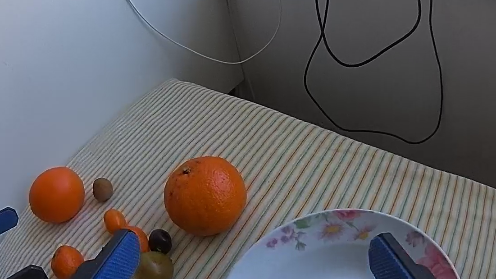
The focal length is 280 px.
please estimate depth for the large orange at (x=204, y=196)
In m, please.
about 0.214 metres

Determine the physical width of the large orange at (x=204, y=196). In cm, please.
about 7.0 centimetres

